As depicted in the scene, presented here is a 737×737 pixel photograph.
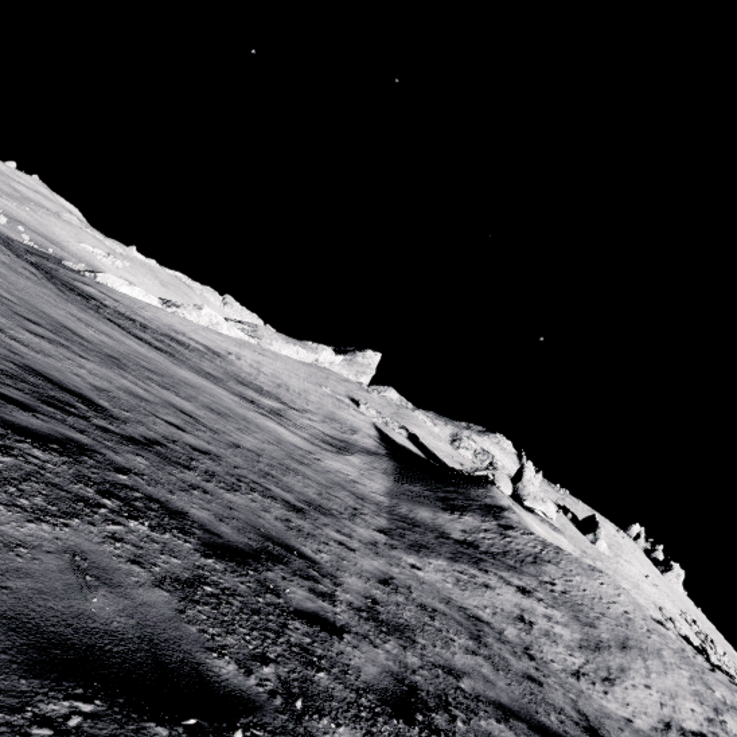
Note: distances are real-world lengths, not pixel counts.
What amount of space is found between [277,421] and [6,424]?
51.7 ft

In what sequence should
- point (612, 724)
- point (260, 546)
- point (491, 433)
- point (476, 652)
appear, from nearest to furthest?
1. point (260, 546)
2. point (476, 652)
3. point (612, 724)
4. point (491, 433)

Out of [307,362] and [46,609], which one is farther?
[307,362]

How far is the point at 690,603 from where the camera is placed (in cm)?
6188

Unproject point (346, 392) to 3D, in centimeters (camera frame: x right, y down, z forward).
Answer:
(-217, 237, 4283)

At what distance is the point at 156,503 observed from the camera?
14.7ft

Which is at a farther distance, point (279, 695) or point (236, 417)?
point (236, 417)

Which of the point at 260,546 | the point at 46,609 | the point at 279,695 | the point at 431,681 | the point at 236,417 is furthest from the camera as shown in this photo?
the point at 236,417

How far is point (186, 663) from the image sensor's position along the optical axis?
245 centimetres

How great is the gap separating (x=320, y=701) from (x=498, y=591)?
1067cm

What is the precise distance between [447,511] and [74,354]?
14515 millimetres

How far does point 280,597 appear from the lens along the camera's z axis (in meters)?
4.26

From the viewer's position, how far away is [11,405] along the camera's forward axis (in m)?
4.65

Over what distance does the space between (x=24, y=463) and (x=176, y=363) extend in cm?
1512

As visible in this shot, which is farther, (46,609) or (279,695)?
(279,695)

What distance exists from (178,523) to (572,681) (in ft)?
32.9

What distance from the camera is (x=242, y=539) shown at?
17.0 ft

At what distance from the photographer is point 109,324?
51.8ft

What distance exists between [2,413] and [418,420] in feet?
155

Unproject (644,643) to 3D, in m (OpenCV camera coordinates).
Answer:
(9.09, 9.05, 14.19)

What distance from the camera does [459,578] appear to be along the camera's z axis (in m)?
11.2

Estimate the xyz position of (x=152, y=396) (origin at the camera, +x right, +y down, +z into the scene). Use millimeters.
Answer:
(-5034, 651, 10136)

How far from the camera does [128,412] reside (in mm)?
7579
